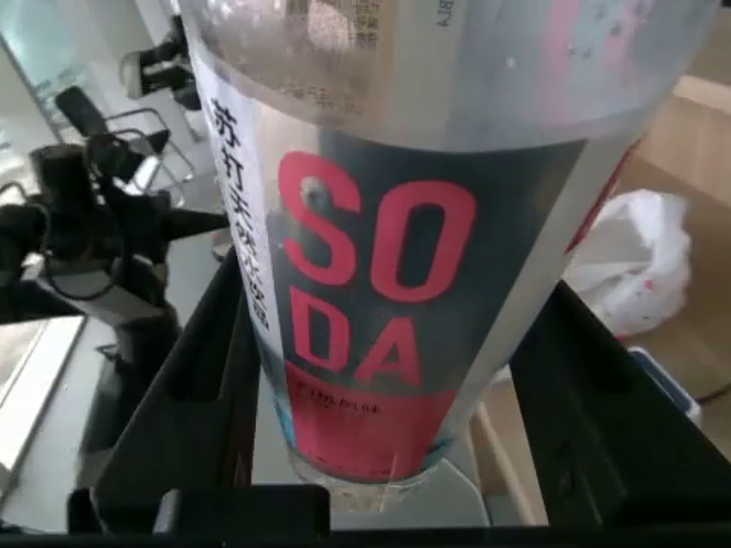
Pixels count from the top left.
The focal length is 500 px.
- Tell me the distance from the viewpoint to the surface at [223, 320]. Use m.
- The surface at [223, 320] has a depth from the camera of 0.093 m.
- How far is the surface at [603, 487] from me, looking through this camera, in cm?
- The camera is separated from the surface at [603, 487] by 7.1 cm.
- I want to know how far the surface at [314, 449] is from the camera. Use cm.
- The surface at [314, 449] appears at a camera distance of 10.9 cm.
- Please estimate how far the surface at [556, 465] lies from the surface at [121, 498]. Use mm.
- In the real scene, the surface at [556, 465] and the surface at [121, 498] are separated by 69 mm, point to point.
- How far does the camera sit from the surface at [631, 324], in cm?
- Looking through the camera, the surface at [631, 324] is about 56.7 cm away.
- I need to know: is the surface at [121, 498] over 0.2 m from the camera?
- No.
